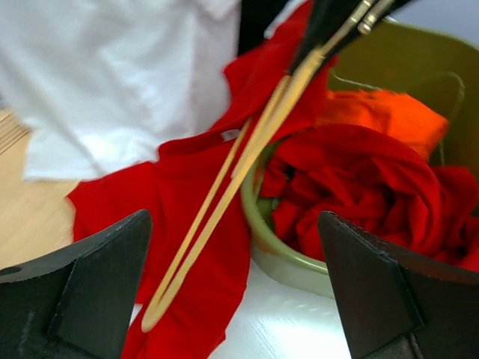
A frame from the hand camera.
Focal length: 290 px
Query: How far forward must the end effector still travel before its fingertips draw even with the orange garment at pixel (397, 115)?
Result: 23 centimeters
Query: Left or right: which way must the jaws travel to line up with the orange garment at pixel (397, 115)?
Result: right
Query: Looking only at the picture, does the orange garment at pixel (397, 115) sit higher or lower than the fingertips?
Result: higher
